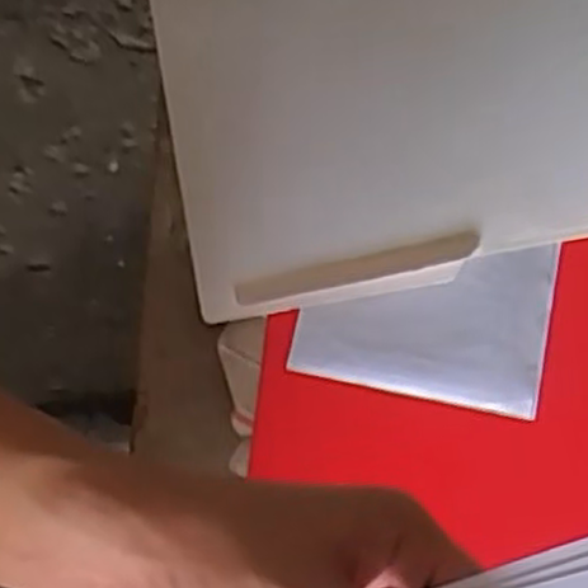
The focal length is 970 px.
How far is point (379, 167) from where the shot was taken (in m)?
0.619

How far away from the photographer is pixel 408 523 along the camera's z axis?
11.44 inches

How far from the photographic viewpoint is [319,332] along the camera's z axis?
580 mm

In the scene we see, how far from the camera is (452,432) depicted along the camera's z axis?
0.565 metres

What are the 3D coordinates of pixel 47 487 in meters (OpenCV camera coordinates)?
(-0.070, 0.055, 0.287)

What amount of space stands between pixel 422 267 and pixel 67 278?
1.074 metres

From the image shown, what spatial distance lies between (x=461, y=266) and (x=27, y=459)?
1.154 feet

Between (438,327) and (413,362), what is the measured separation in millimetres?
27

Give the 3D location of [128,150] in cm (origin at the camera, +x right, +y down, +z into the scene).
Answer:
(-25.4, -22.4, 156.8)

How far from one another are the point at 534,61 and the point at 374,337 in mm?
212

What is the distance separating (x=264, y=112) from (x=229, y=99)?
0.94 inches

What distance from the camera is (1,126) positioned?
5.237 ft

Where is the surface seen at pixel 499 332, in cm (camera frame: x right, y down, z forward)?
(12.5, 2.3, 57.6)

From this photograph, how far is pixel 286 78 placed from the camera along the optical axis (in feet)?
2.074

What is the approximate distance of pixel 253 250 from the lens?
59.8 cm

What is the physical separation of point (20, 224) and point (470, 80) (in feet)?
3.528

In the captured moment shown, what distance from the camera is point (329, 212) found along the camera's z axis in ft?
2.000

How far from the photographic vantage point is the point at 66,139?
1.581 m
